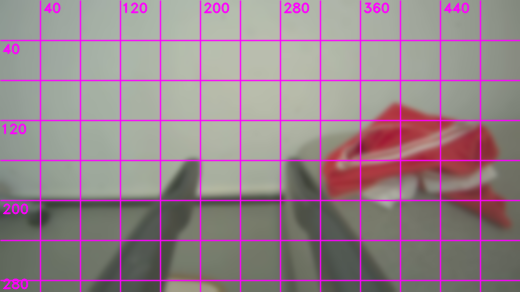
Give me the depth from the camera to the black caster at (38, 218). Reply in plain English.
67.9 cm from the camera.
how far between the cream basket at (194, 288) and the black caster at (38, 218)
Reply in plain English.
Roughly 70.9 cm in a straight line.
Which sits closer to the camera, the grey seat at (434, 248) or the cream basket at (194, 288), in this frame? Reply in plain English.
It looks like the grey seat is nearer.
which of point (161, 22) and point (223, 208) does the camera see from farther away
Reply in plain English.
The more distant is point (223, 208).
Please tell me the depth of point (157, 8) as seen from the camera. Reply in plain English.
Looks like 50.1 cm.
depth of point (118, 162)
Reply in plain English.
It's 69.0 cm away.
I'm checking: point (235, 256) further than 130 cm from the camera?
No
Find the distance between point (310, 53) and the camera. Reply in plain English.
I'd say 54.7 cm.
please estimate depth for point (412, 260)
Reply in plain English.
The depth is 21.4 cm.
